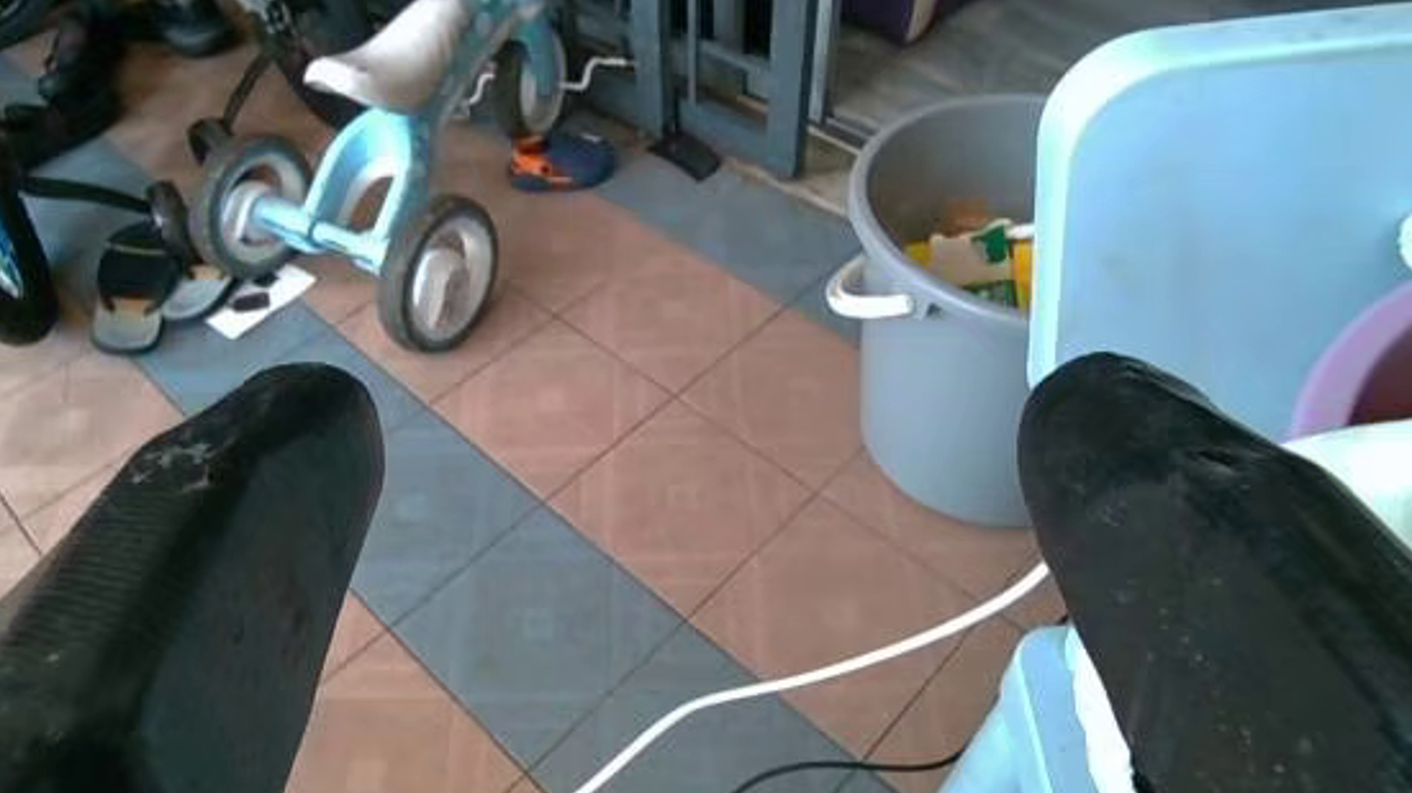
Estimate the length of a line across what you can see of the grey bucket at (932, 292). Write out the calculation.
True span ≈ 37.2 cm
Endpoints: (924, 504), (939, 107)
Apparent span = √((939 − 924)² + (504 − 107)²) = 397 px
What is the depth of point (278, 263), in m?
1.270
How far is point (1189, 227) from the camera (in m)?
0.388
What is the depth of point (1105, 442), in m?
0.082
